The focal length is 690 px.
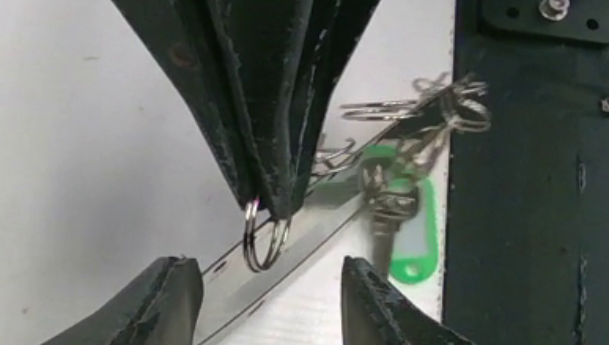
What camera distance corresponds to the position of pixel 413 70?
0.328 metres

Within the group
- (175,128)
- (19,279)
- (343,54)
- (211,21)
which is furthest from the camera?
(175,128)

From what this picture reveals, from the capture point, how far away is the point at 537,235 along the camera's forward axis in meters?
0.310

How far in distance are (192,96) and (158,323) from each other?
42 mm

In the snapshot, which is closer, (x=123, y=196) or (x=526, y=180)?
(x=123, y=196)

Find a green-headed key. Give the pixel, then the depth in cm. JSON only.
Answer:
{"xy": [411, 252], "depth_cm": 30.0}

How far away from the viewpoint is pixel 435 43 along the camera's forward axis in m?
0.335

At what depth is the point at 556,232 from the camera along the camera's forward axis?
1.020 feet

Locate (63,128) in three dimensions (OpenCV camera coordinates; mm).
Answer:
(-106, -19, 297)

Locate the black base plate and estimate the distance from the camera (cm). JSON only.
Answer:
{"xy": [587, 199], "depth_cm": 31.8}

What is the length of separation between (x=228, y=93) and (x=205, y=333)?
0.581 ft

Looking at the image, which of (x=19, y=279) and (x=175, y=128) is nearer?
(x=19, y=279)

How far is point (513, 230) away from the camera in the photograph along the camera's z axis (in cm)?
30.9

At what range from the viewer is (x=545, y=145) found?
324mm

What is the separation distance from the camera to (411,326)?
102mm

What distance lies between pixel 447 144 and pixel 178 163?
0.403 feet

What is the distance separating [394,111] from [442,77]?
3.1cm

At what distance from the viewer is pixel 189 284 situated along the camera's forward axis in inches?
5.54

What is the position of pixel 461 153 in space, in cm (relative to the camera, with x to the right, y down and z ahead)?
(7.2, -0.8, 31.8)

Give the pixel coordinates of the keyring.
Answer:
(252, 260)
